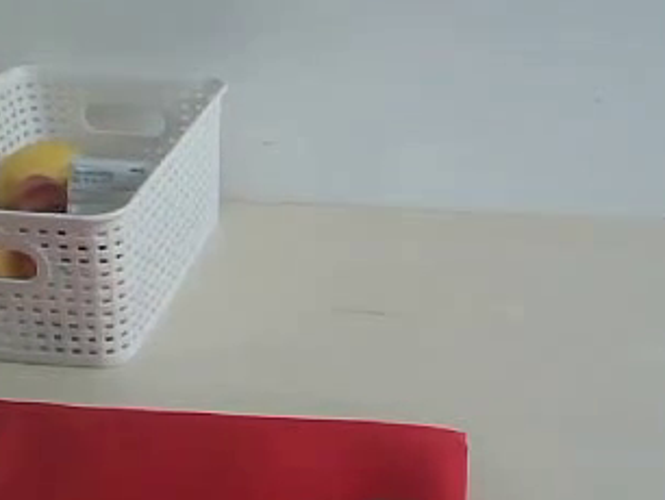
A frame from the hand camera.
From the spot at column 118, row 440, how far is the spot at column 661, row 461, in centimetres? 24.2 cm
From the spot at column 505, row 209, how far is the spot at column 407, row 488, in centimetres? 31.7 cm
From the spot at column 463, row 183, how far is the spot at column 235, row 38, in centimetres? 17.5 cm
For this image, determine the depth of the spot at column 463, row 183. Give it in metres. 0.708 m
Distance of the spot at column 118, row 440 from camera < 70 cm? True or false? True
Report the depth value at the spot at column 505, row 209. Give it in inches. 28.1 in
